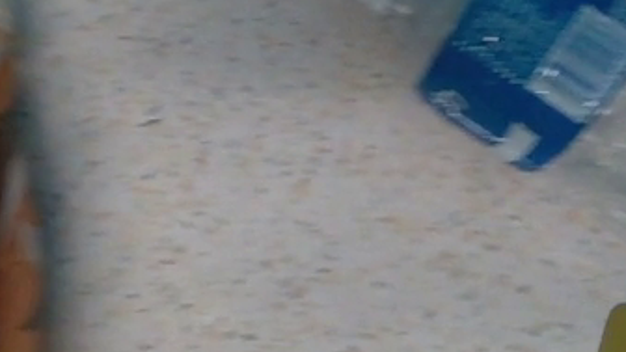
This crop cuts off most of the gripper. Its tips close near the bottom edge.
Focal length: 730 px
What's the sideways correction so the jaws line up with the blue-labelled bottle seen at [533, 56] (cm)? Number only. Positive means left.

-9

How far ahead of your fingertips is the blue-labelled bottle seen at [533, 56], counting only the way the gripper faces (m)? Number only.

0.12

